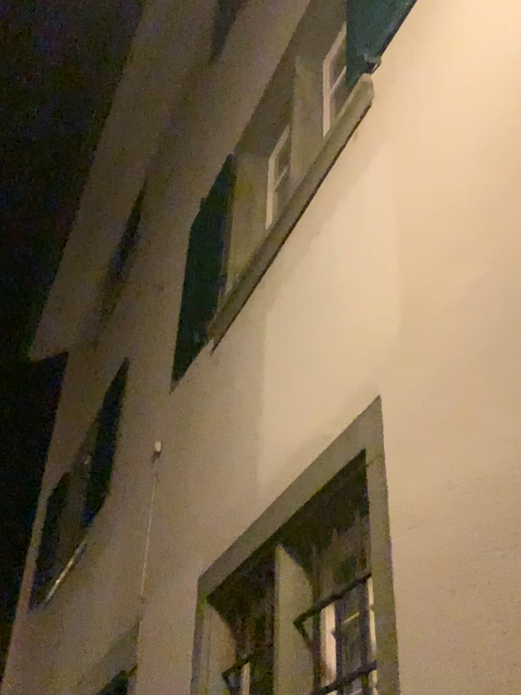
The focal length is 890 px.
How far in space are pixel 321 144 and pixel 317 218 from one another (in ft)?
1.38

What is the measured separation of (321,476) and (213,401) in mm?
1706

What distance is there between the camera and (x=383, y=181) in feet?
10.8

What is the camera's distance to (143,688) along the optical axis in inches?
178

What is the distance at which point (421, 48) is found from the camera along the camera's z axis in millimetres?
3276

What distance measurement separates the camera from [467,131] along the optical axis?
2.75 meters

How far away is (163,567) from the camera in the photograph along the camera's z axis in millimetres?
4838

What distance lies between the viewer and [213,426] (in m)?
4.70

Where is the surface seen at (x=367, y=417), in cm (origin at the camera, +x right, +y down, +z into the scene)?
(35, 23, 295)

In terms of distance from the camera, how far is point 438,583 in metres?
2.29

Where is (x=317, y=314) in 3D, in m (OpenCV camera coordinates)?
(0.23, -0.13, 3.62)

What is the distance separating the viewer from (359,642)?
2765mm

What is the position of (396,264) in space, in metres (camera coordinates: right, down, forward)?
(0.46, -0.28, 3.02)

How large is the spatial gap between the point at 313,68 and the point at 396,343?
2.63 m

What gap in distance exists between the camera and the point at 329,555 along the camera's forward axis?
10.3 feet
